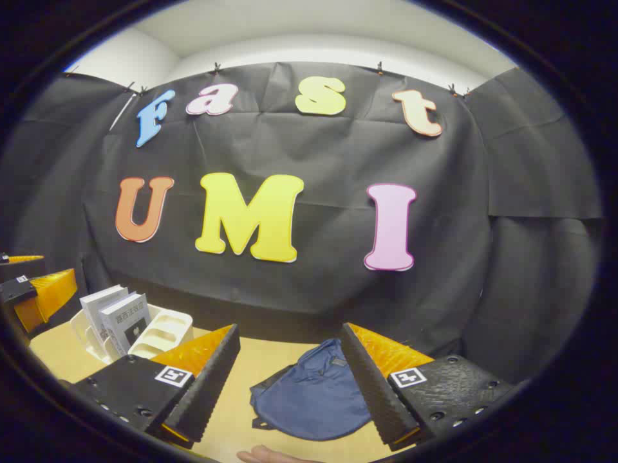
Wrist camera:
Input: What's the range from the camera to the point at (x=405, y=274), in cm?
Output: 63.3cm
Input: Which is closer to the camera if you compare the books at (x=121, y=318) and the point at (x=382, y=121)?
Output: The books at (x=121, y=318)
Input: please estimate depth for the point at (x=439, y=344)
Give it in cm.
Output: 59.7cm
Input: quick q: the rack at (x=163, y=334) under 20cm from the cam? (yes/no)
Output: No
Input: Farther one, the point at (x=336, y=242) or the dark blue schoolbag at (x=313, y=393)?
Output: The point at (x=336, y=242)
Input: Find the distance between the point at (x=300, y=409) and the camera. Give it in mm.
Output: 283mm
